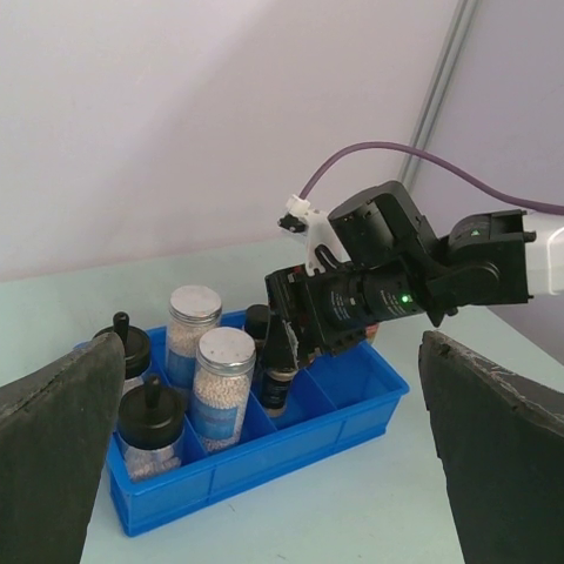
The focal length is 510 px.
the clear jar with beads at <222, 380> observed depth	49.2 centimetres.
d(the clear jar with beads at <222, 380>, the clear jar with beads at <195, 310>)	8.5 centimetres.
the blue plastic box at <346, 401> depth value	67.1 centimetres.
